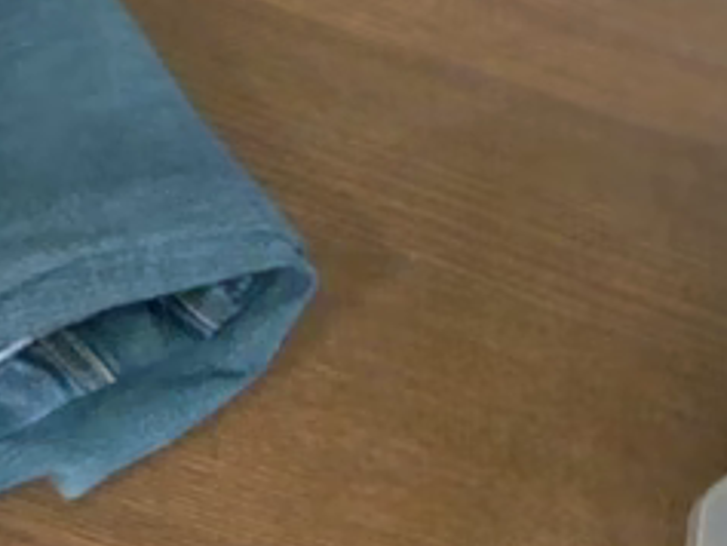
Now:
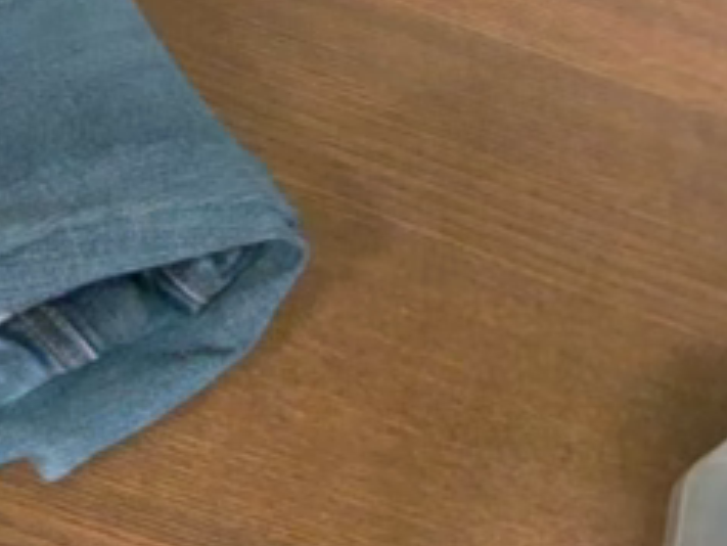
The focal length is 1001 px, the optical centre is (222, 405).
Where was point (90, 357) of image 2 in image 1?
[108, 380]
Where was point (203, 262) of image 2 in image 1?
[216, 289]
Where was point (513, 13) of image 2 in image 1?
[514, 51]
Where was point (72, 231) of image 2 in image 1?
[91, 260]
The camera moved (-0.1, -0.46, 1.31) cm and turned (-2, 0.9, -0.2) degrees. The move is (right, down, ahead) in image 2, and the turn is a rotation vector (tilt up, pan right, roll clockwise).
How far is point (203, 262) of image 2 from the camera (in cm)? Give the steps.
Same point in image 1: (216, 289)
Lens distortion: small
Corrected for the turn = (216, 289) rotated by (2, -0.9, 0.2) degrees = (201, 253)
Parallax in y = 253 - 262 = -9 px, too small to triangulate
Depth by eye ~ 33.2 cm
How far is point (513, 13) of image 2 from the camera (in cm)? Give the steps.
Same point in image 1: (514, 51)
Lens distortion: small
Corrected for the turn = (514, 51) rotated by (2, -0.9, 0.2) degrees = (502, 14)
Parallax in x = 502 - 513 = -11 px
Pixels from centre = 502 - 222 = 280 px
Depth = (focal length * move right - pixels from centre * move ahead) / parallax = (1001 * (-0.1) - 280 * 1.31) / (-11) = (-100.1 - 366.8) / (-11) = -466.9 / (-11) = 42.4 cm
